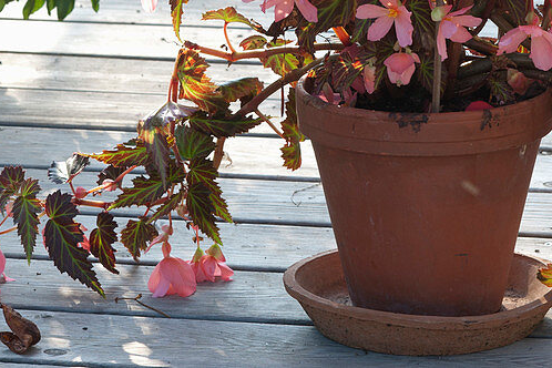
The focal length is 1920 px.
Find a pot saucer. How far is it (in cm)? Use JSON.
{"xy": [418, 328], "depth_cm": 149.5}
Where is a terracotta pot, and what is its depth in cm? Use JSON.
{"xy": [426, 201], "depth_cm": 146.5}
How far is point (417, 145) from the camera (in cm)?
144.0
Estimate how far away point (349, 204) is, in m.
1.490
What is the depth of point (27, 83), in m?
2.092
